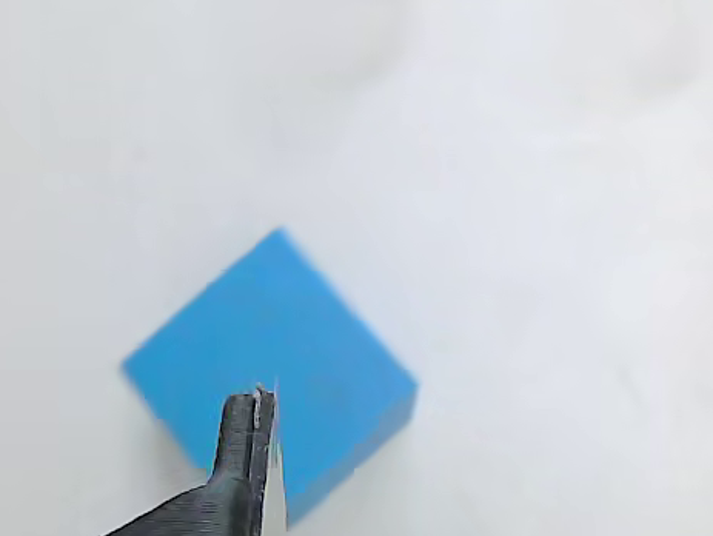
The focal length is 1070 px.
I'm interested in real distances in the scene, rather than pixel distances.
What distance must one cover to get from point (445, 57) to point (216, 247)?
0.286 ft

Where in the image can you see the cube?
[270,364]

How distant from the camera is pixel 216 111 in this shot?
11.95 inches

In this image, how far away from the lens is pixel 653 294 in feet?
0.95

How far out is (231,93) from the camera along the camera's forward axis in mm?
305

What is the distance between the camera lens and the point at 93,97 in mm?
304

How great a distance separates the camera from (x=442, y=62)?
1.010 feet

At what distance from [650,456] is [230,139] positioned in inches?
5.83

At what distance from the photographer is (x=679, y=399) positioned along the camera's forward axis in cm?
28.2

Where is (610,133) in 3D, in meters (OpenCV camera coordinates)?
(0.074, -0.039, 0.302)

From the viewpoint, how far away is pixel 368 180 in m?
0.30

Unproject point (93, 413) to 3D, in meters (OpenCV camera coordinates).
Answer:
(-0.072, 0.040, 0.280)

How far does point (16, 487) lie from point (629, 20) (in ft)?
0.75

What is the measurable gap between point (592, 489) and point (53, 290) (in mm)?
159

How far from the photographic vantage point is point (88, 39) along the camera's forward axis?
31.0 cm
